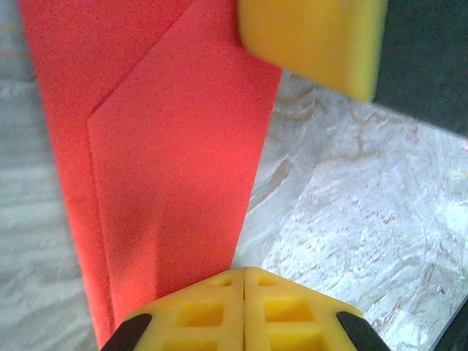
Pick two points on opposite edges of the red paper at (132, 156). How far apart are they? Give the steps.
Real size ≈ 5.7 cm
Opposite edges: (59, 173), (266, 125)
Size in the image = √((266 - 59)² + (173 - 125)²) = 212 px
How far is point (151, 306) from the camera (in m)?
0.067
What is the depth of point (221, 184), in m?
0.083
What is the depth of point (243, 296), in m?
0.070
